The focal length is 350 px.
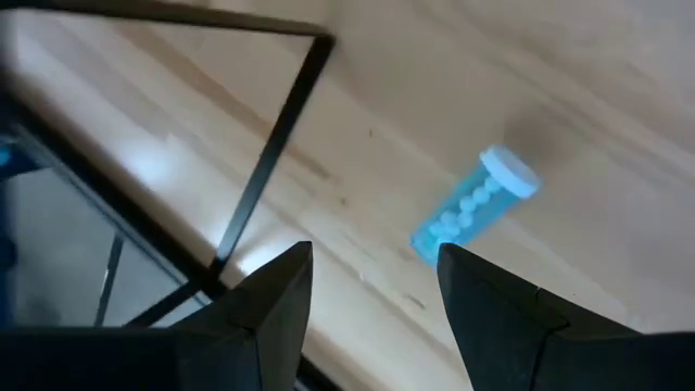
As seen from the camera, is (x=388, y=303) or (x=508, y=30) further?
(x=388, y=303)

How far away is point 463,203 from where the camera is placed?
0.160m

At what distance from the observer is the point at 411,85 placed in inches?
6.44

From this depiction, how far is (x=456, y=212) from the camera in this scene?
164 millimetres

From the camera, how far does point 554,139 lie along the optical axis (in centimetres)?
14.7

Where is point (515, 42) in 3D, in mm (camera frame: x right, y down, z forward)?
(67, -63, 141)

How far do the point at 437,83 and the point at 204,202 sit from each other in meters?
0.178

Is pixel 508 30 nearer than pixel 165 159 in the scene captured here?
Yes

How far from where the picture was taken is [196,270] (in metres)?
0.267

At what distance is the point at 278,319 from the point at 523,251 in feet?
0.458

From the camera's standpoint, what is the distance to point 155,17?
0.094 metres

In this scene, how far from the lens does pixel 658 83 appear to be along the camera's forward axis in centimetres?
12.7

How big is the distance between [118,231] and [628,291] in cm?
33.2

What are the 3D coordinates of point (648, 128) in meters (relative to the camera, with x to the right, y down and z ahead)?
(0.114, -0.027, 0.133)

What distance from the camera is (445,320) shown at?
0.198m

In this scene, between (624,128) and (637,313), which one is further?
(637,313)

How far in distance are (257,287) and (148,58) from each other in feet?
0.718
